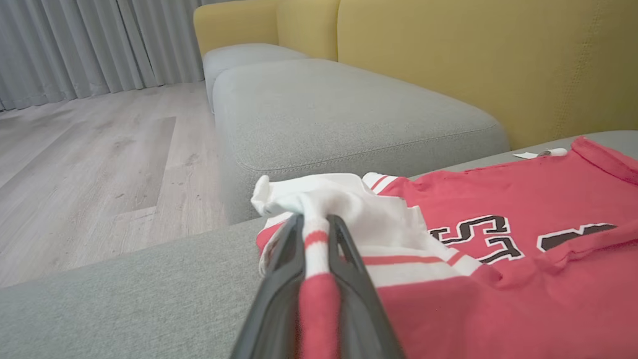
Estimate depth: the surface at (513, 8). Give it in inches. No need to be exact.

24 inches.

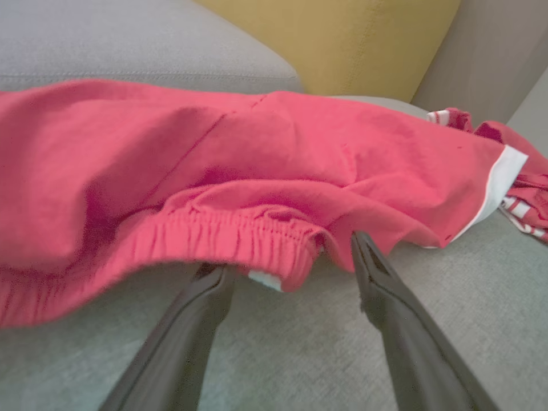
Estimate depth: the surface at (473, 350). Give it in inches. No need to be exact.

5 inches.

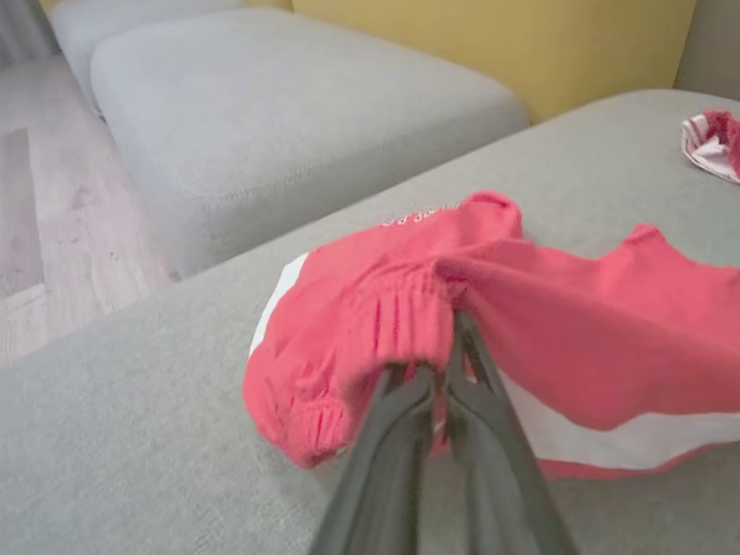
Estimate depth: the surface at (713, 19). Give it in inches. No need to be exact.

29 inches.

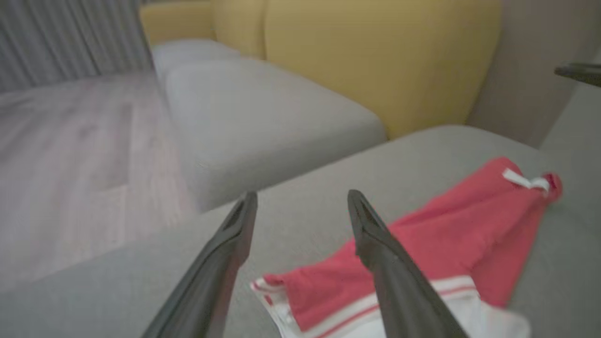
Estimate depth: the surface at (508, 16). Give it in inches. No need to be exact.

25 inches.

